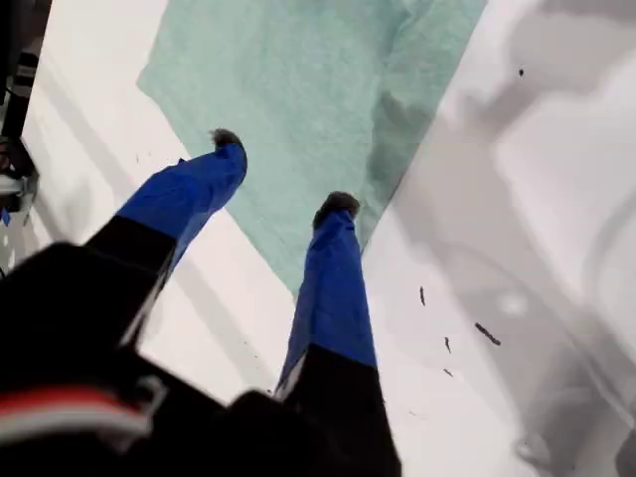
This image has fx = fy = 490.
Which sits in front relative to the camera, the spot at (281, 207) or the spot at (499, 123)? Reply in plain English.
When the spot at (281, 207) and the spot at (499, 123) are compared by distance to the camera, the closer is the spot at (499, 123).

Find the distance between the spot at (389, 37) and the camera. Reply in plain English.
The distance from the camera to the spot at (389, 37) is 285 millimetres.

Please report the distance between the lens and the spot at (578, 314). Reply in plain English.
Looking through the camera, the spot at (578, 314) is about 253 millimetres away.

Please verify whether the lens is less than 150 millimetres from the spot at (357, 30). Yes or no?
no

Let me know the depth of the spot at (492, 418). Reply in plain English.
The z-distance from the camera to the spot at (492, 418) is 288 millimetres.

